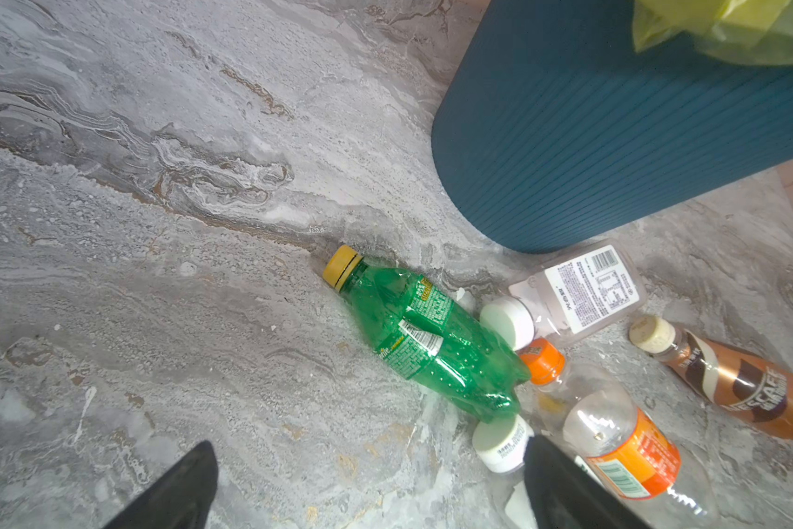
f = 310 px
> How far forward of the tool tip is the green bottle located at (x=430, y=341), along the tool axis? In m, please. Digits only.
0.10
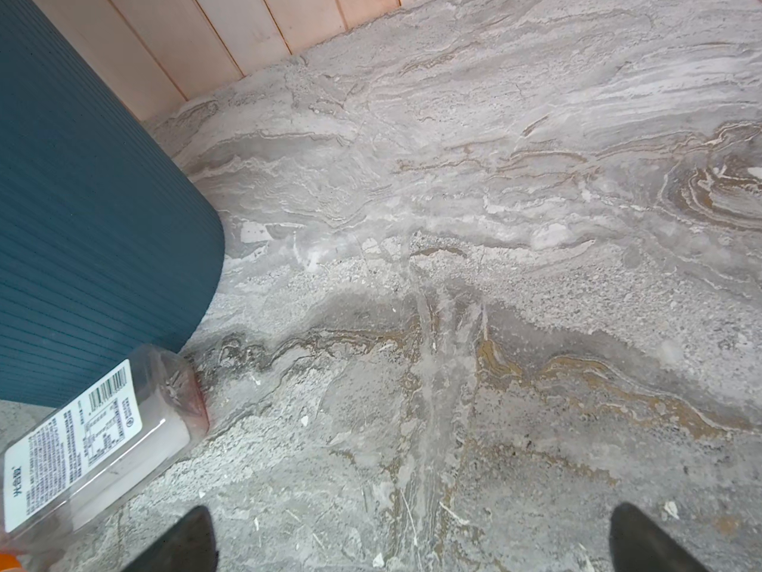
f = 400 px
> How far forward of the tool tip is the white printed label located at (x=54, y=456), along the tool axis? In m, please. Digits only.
0.12
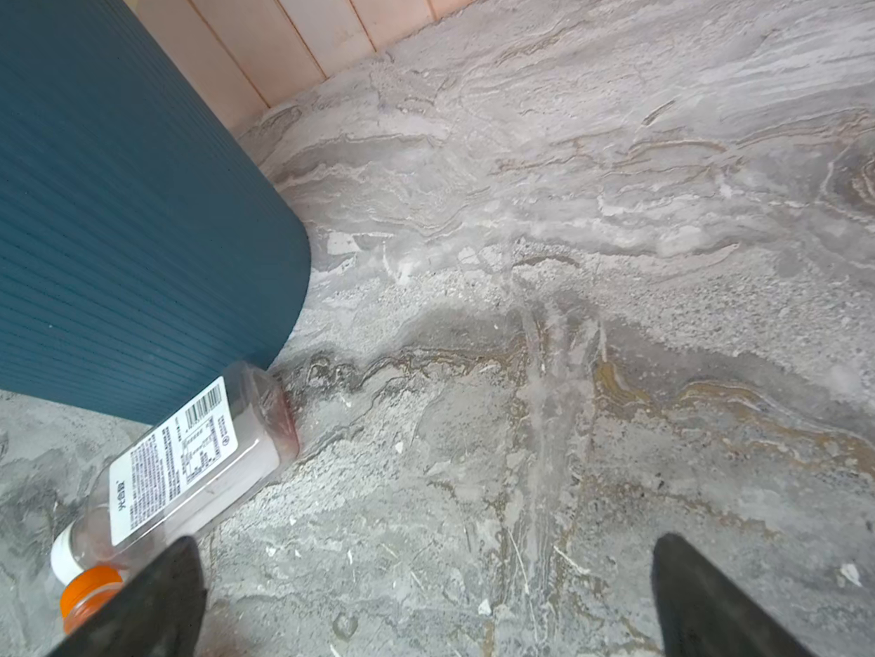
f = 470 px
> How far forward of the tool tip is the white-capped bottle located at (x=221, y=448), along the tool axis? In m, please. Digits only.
0.14
